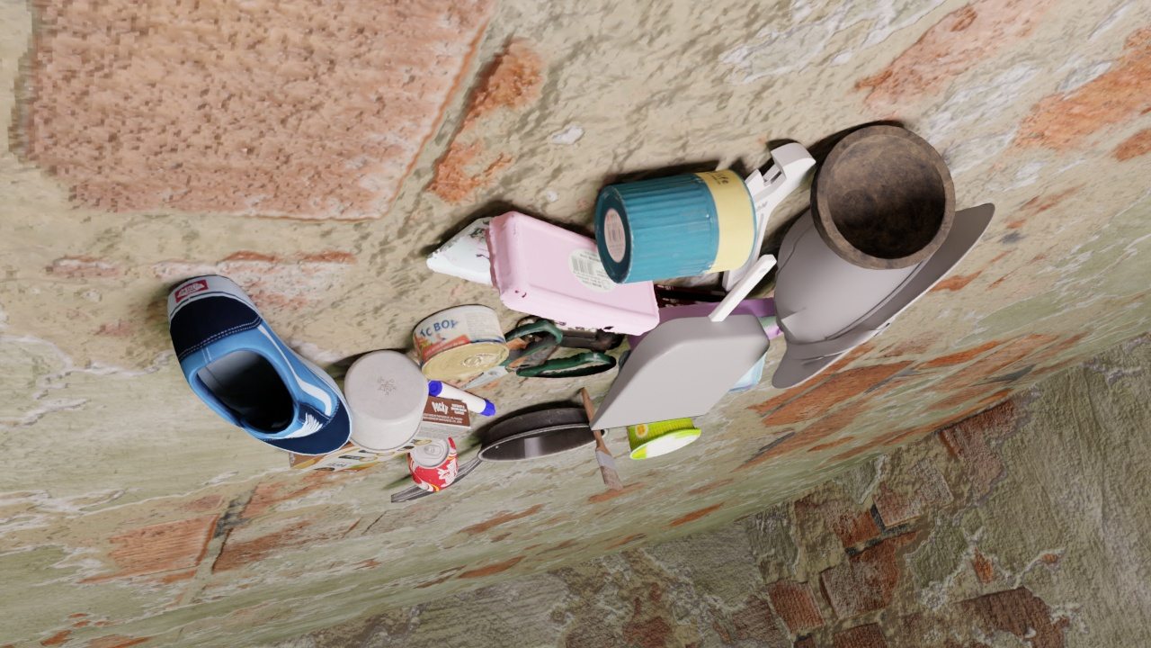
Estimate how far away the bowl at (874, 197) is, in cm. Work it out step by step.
Edge pixels: (810, 196), (954, 196)
True size ~ 12.4 cm
Size in the image = 954 - 810 = 144 px
Focal length ~ 830 px
Distance = focal length * true size / size in the image = 830 * 12.4 / 144 = 71.5 cm
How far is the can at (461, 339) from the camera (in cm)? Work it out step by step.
Edge pixels: (417, 358), (502, 330)
True size ~ 8.6 cm
Size in the image = sqrt((502 - 417)**2 + (358 - 330)**2) = 89 px
Distance = focal length * true size / size in the image = 830 * 8.6 / 89 = 80.2 cm
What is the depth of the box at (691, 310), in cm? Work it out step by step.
Edge pixels: (628, 337), (776, 336)
True size ~ 16.7 cm
Size in the image = sqrt((776 - 628)**2 + (337 - 336)**2) = 148 px
Distance = focal length * true size / size in the image = 830 * 16.7 / 148 = 93.7 cm
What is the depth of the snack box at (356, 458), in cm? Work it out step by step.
Edge pixels: (290, 467), (466, 410)
True size ~ 21.1 cm
Size in the image = sqrt((466 - 290)**2 + (467 - 410)**2) = 185 px
Distance = focal length * true size / size in the image = 830 * 21.1 / 185 = 94.7 cm
